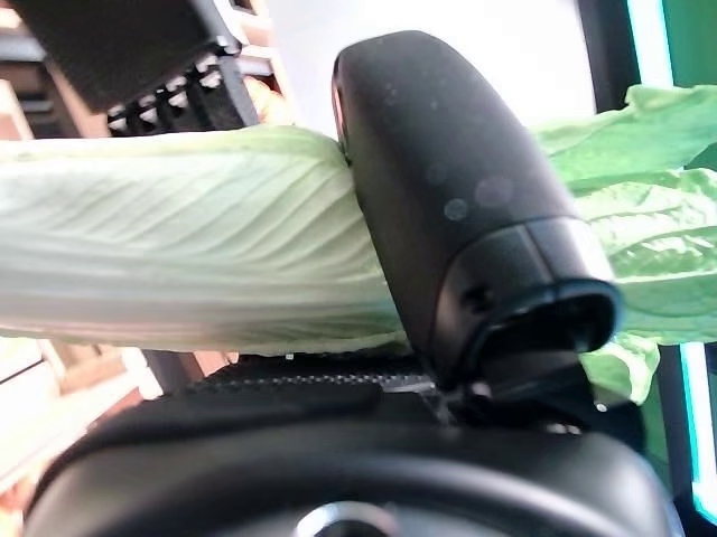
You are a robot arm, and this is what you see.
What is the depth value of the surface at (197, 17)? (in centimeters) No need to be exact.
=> Close to 15 centimeters.
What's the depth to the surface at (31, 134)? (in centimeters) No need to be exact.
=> It's about 47 centimeters away.
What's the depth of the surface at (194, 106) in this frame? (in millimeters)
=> Depth: 174 millimeters.
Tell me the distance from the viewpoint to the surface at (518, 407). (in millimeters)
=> Somewhere near 57 millimeters.
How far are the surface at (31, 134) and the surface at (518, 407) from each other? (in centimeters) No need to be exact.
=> It comes to 67 centimeters.
